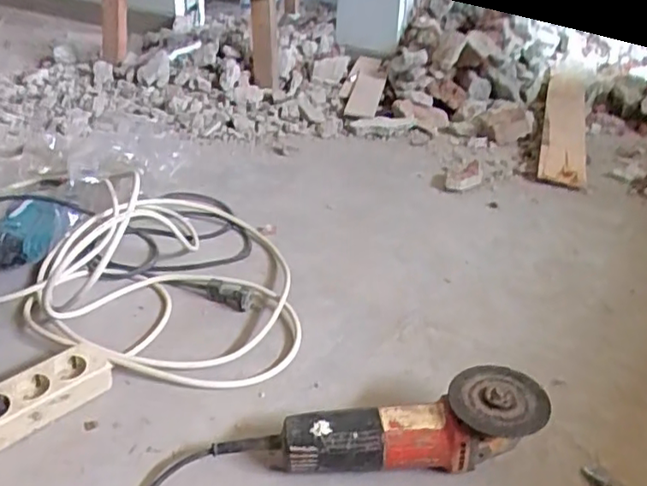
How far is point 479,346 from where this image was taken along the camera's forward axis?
84.7cm

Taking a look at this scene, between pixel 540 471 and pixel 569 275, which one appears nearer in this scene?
pixel 540 471

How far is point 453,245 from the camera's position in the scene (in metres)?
1.077

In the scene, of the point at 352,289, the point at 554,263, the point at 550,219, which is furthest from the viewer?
the point at 550,219

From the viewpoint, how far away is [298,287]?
966mm

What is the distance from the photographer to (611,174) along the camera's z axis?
1.369 m

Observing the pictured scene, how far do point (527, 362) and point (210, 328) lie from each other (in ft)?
1.398

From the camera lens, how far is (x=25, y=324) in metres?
0.847

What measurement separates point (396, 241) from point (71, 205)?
0.543 meters

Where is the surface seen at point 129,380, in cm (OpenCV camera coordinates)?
(-23.7, 16.8, 76.5)

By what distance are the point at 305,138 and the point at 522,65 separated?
0.711 meters

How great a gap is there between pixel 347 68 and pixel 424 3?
0.357 m

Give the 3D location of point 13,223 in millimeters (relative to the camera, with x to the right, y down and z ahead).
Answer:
(-471, -29, 950)

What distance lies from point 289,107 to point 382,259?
2.124 feet

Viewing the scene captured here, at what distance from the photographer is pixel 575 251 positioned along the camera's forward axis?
1081 mm

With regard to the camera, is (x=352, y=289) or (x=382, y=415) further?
(x=352, y=289)

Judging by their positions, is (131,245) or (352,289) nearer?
(352,289)

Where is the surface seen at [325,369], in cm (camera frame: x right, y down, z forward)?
(0.3, 16.1, 79.7)

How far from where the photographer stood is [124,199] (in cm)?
109.6

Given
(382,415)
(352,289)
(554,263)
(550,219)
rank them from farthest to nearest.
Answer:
(550,219), (554,263), (352,289), (382,415)

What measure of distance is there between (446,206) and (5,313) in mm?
786

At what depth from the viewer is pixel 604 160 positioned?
1.408 metres

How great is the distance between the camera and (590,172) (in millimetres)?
1355
